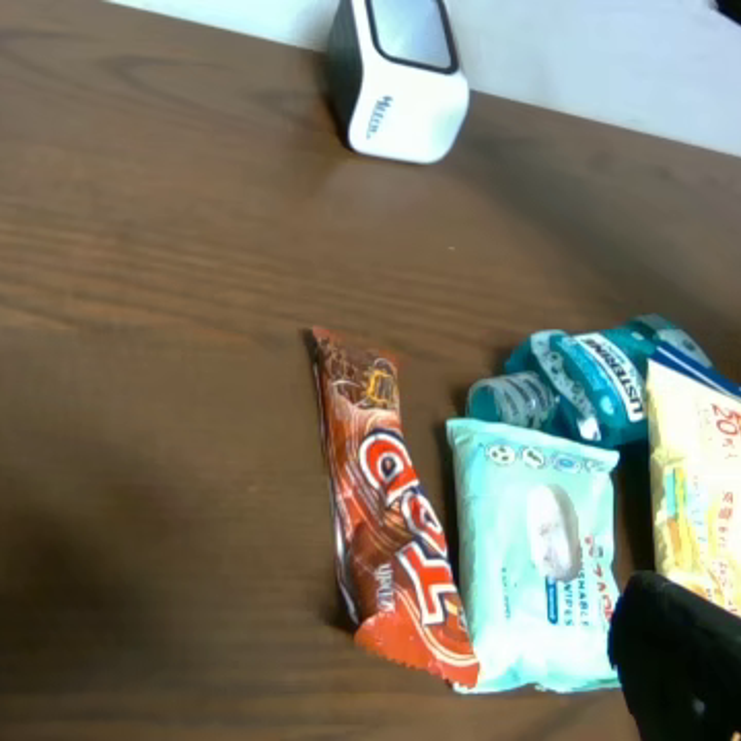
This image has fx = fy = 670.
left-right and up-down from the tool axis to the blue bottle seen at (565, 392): 14 cm to the right; 9 cm down
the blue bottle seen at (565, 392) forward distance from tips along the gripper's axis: 23 cm
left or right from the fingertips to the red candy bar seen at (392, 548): right
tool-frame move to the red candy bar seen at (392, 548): 4 cm to the right; 11 cm down; 14 cm forward
